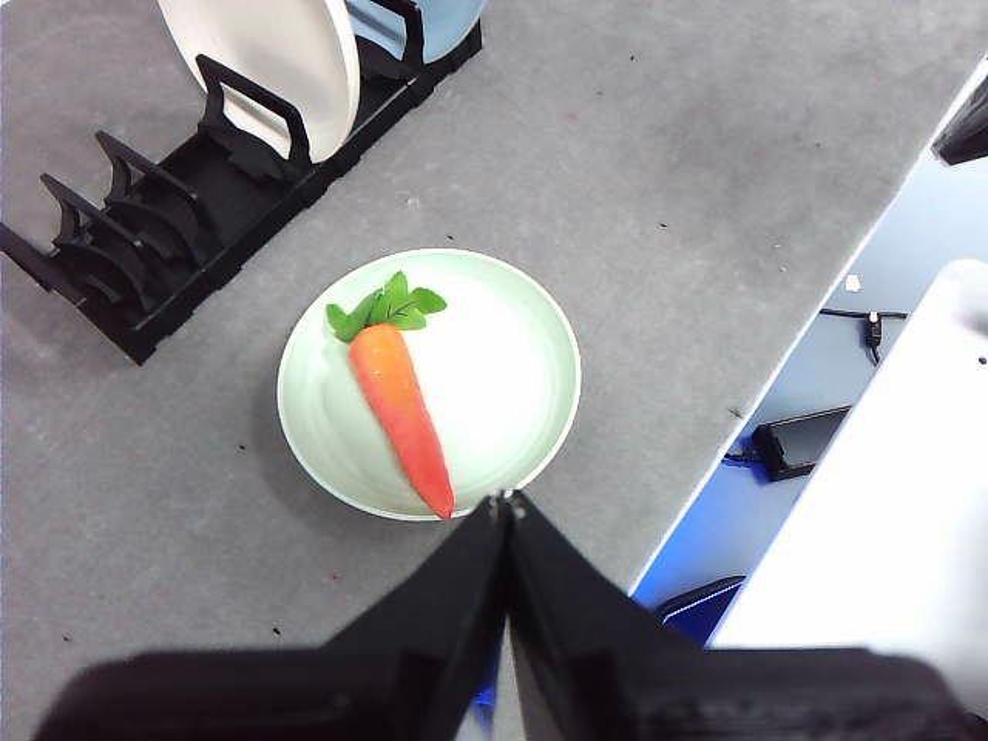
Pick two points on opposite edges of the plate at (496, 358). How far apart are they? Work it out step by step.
Actual size ≈ 20.0 cm
Edges: (292, 447), (564, 318)
Size in the image = √((564 − 292)² + (447 − 318)²) = 301 px
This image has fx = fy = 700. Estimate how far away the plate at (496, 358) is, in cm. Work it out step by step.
Depth = focal length × actual size / size in the image = 700 × 20.0 / 301 = 46.5 cm
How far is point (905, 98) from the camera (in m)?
0.609
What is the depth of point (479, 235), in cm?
55.2
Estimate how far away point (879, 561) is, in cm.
42.0
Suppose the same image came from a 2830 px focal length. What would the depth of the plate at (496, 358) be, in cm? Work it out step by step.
Depth = focal length × actual size / size in the image = 2830 × 20.0 / 301 = 188.0 cm
